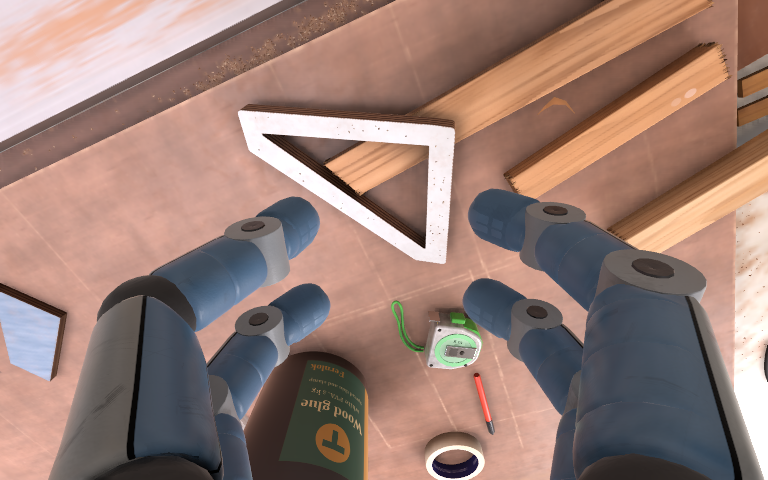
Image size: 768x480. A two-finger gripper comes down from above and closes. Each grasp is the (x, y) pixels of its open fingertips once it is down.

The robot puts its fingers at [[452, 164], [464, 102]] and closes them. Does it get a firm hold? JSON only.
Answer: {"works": false, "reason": "finger_hits_object"}

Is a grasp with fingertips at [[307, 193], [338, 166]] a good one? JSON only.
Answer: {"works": true}

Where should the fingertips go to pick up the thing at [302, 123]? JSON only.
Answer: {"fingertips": [[348, 167], [349, 226]]}

